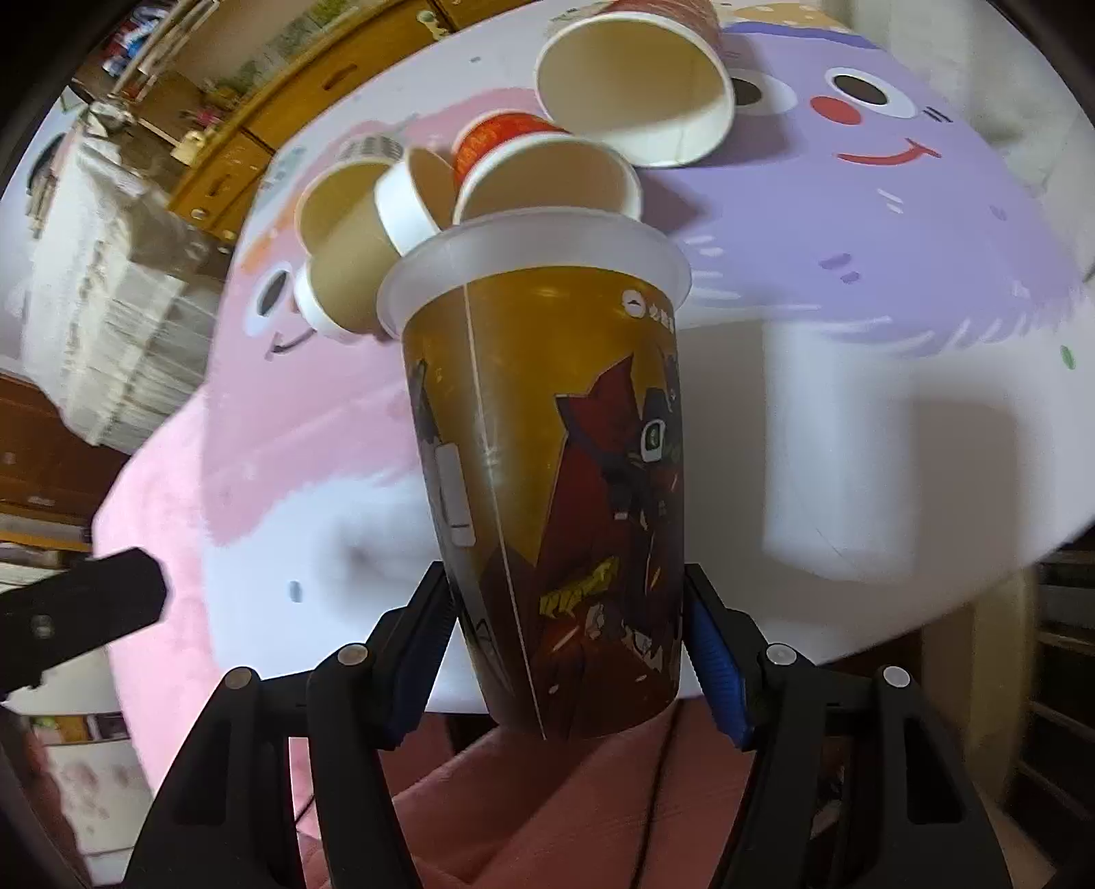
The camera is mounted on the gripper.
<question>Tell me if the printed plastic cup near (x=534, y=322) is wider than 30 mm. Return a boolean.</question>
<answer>True</answer>
